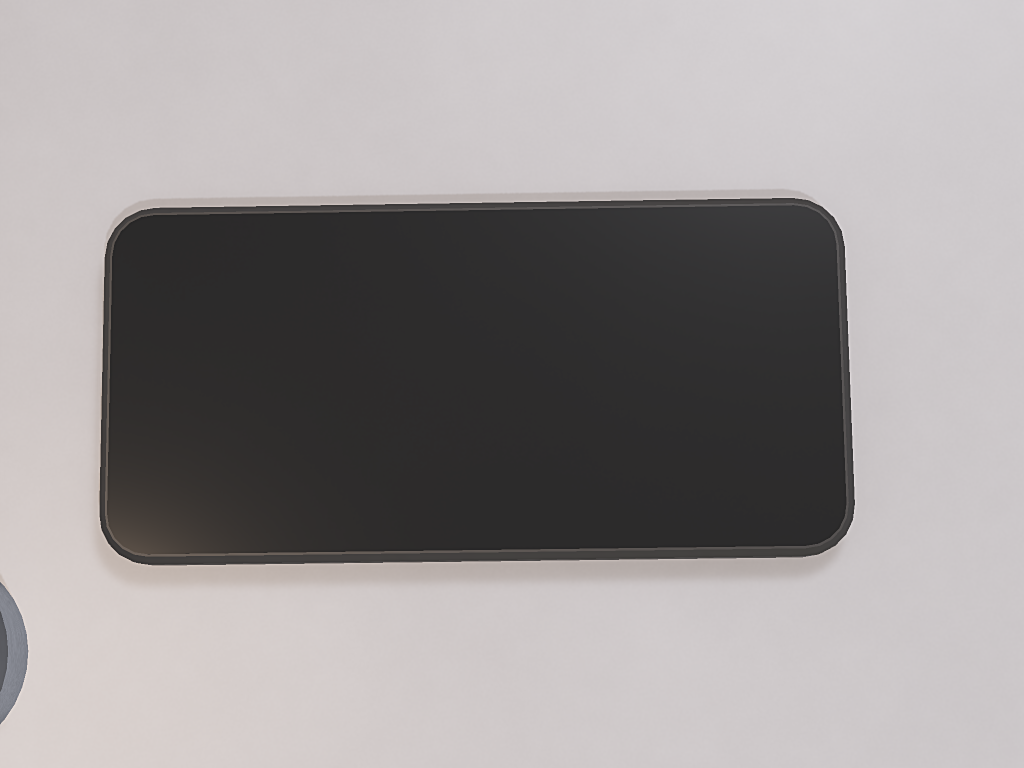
Along the viewing direction, how far away is the phone at (476, 382)?
1: 383 mm 2: 642 mm
1
How far off is the phone at (476, 382) from the surface at (566, 311), in mm?
24 mm
Looking at this photo, what's the depth of the surface at (334, 436)?
1: 756 mm 2: 382 mm 3: 538 mm
2
How far back from the lens is the surface at (521, 136)?
1: 400 mm 2: 174 mm 3: 264 mm
1
